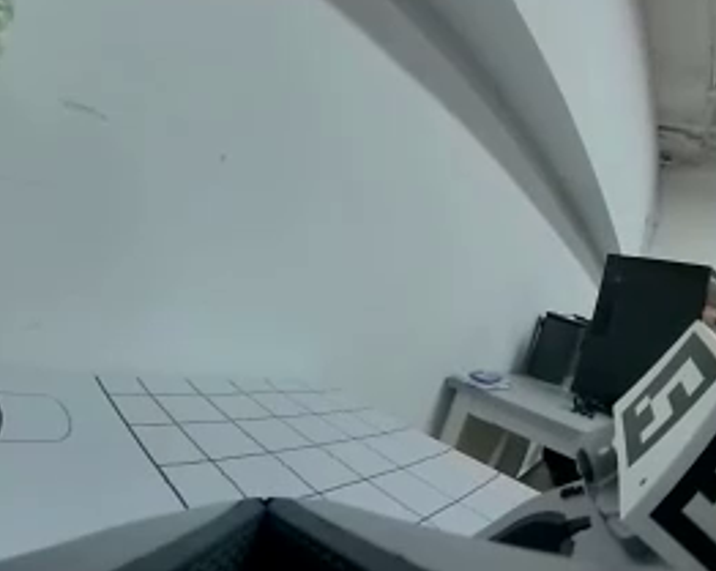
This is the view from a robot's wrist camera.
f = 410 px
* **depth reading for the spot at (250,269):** 54cm.
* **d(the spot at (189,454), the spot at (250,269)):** 29cm.
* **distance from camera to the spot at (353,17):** 59cm.
